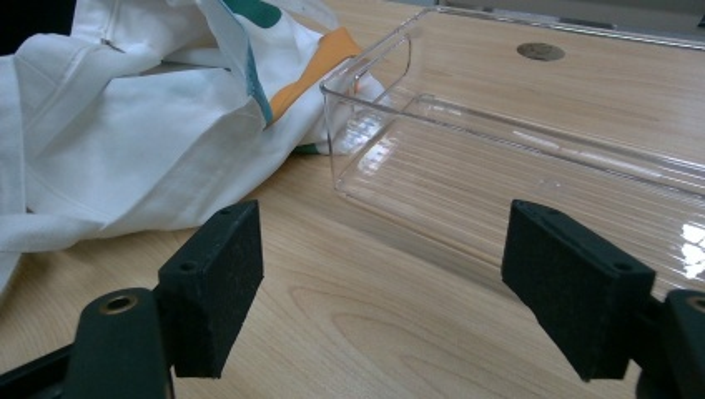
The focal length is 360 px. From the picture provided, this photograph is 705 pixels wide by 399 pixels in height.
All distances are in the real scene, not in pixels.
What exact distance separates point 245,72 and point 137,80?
12.6 cm

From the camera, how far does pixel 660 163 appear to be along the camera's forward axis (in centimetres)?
25.6

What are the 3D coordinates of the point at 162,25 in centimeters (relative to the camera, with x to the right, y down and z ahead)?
(-18.4, -16.8, 34.8)

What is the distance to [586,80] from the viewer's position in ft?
1.140

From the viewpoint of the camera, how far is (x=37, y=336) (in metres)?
0.181

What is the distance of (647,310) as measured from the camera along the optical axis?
67 mm

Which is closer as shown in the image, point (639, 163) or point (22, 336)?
point (22, 336)

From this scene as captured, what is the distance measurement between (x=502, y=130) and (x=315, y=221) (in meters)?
0.175

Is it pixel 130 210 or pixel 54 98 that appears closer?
pixel 130 210

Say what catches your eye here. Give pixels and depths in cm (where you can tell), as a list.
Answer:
- bag (125,125): 27.5 cm
- tray (499,157)
- disc (539,52)

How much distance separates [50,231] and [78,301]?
4.1cm

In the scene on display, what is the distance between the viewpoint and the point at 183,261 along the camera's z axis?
6.8 cm

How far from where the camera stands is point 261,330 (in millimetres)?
179

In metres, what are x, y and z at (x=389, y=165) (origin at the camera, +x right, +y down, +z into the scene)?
(0.028, -0.024, 0.263)

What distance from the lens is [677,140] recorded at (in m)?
0.274

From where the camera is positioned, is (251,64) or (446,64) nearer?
(251,64)

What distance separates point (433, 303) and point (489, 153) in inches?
5.37

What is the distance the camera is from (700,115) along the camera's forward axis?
0.297 meters
